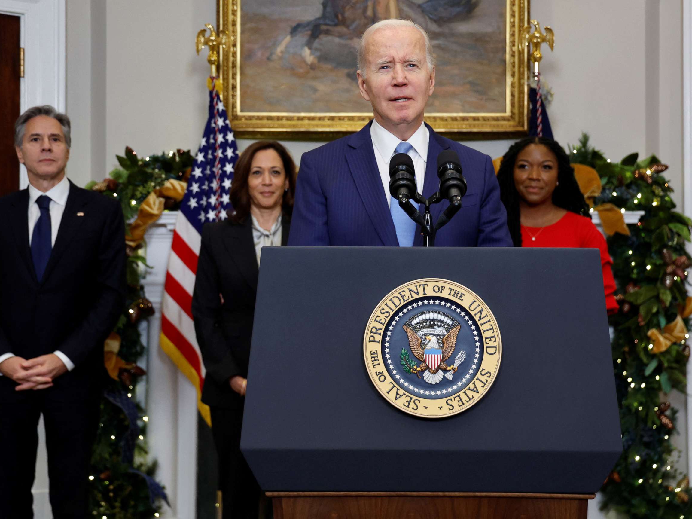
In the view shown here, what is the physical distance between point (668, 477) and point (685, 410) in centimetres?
42

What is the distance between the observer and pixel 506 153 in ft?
12.3

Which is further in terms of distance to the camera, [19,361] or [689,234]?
[689,234]

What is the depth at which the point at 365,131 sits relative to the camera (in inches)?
72.8

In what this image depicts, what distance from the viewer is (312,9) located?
4569mm

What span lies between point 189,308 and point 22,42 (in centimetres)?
177

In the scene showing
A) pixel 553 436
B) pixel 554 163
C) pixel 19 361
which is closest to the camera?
pixel 553 436

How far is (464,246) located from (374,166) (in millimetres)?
341

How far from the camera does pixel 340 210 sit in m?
1.71

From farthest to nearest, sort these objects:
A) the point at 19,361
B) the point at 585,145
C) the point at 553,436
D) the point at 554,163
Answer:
the point at 585,145
the point at 554,163
the point at 19,361
the point at 553,436

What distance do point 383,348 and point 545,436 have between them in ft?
0.96

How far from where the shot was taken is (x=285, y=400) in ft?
4.10

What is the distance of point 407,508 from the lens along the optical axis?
4.11ft

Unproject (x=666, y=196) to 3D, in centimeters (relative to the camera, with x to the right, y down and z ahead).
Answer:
(174, -34, 418)

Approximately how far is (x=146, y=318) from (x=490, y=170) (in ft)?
9.31

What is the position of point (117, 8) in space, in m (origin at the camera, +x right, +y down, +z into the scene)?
(-1.35, -1.48, 4.52)

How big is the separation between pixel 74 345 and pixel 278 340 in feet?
6.77

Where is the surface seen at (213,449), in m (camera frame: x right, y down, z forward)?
(-0.76, 1.08, 4.36)

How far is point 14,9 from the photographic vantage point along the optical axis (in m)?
4.23

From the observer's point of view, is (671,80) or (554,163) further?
(671,80)

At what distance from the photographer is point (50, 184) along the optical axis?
3.32 m

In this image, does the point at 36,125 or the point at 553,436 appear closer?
the point at 553,436

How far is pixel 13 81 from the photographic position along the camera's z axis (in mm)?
4236
